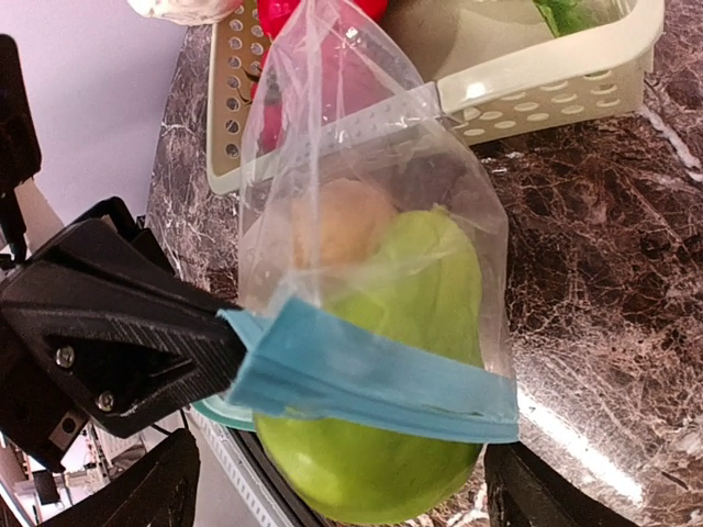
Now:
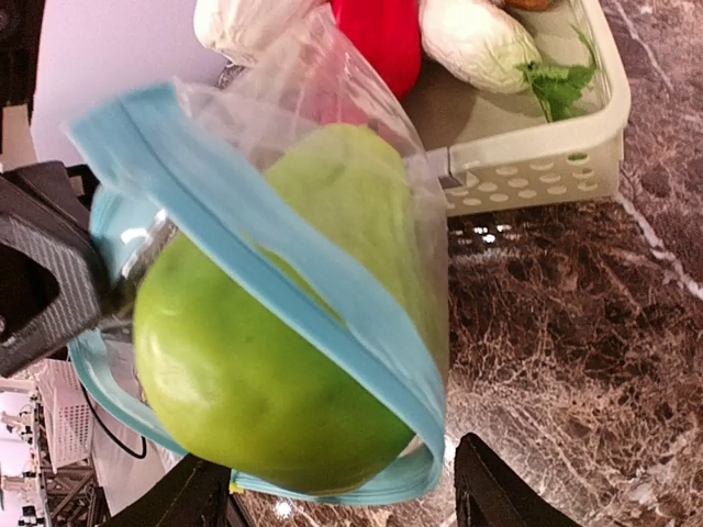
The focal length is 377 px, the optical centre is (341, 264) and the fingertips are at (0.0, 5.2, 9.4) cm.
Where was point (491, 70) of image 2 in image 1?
out of view
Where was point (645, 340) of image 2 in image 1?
[687, 277]
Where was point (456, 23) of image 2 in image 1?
out of view
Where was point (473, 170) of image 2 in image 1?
[473, 104]
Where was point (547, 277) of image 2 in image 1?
[571, 209]
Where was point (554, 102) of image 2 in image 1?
[555, 5]
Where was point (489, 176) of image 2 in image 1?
[492, 105]
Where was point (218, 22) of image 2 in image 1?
out of view
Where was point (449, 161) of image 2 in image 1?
[440, 100]
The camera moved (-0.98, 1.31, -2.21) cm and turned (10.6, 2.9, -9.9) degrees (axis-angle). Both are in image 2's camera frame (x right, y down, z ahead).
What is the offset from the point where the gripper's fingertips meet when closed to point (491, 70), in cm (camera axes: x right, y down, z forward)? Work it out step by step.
Match in image 1: out of view, so can't triangulate
Depth ≈ 16.7 cm
Right of the camera ≈ 7.8 cm
Down from the camera ≈ -10.0 cm
Offset = (right, down, depth) − fingertips = (7.8, -10.0, 16.7) − (0.0, 5.2, 9.4) = (7.8, -15.2, 7.3) cm
Would closing now pinch that exact spot? no
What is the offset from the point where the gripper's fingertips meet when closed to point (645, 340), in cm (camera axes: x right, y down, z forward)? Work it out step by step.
Match in image 1: (687, 277)
Lens distortion: large, but it mostly cancels out here
Corrected for the turn = (687, 277) rotated by (-10.6, -2.9, 9.9) degrees = (652, 404)
Shift in y = 404 − 340 = 64 px
Pixels from centre = 404 − 264 = 140 px
Depth = (focal length × move down − pixels from centre × move ahead) / shift = (377 × 1.31 − 140 × (-2.21)) / 64 = (493.87 − (-309.4)) / 64 = 803.27 / 64 = 12.6 cm
Right of the camera ≈ 13.4 cm
Down from the camera ≈ 3.4 cm
Offset = (right, down, depth) − fingertips = (13.4, 3.4, 12.6) − (0.0, 5.2, 9.4) = (13.4, -1.8, 3.2) cm
Would closing now pinch that exact spot? no
